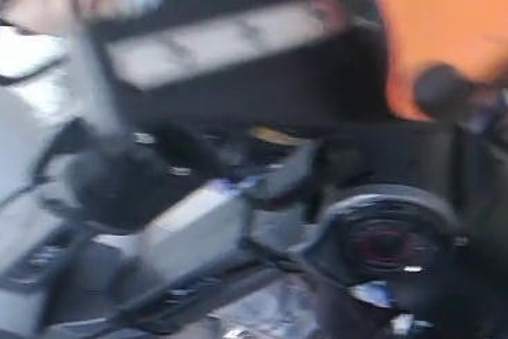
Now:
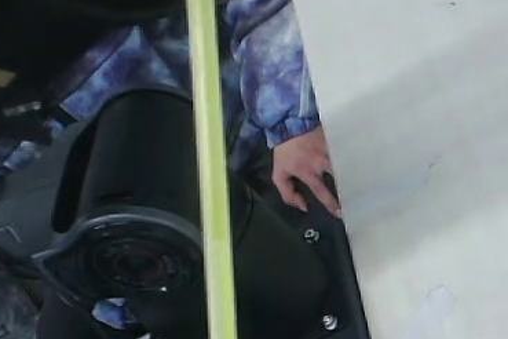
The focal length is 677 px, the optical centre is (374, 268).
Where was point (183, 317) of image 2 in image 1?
[439, 295]
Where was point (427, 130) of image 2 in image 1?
out of view
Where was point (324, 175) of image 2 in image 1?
out of view
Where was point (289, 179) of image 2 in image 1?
out of view
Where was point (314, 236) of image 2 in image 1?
out of view
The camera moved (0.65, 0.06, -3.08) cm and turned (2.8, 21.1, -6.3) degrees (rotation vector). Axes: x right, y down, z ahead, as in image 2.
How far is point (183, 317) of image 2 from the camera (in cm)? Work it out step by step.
Same point in image 1: (439, 295)
Lens distortion: small
With the camera's turn undone = (439, 295) rotated by (-2.8, -21.1, 6.3) degrees = (180, 323)
Shift in y = 323 - 317 = 6 px, too small to triangulate
Depth: about 36.9 cm
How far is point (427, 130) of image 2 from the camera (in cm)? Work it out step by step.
Same point in image 1: out of view, so can't triangulate
Depth: about 48.0 cm
